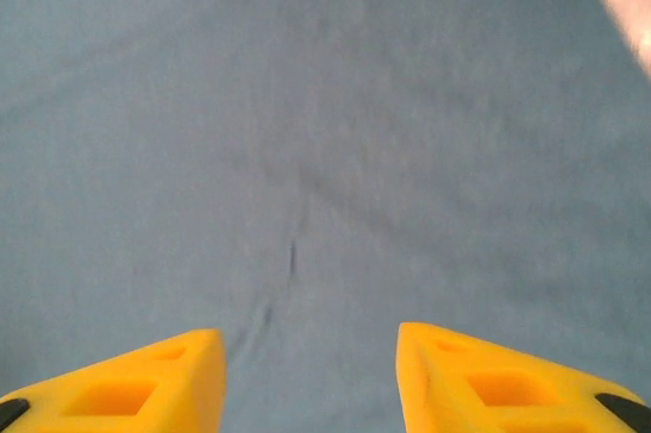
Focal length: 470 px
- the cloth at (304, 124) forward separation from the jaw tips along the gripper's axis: 6.9 inches
